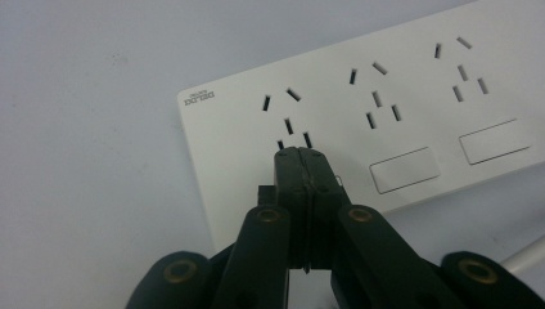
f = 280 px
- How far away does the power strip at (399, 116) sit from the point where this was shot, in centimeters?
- roughly 13.3 cm
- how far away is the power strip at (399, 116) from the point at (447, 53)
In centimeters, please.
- roughly 4.2 cm
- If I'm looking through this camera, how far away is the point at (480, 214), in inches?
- roughly 5.8 in
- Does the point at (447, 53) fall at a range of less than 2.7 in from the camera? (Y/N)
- N
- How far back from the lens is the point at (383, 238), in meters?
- roughly 0.063 m
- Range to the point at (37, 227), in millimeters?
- roughly 154 mm
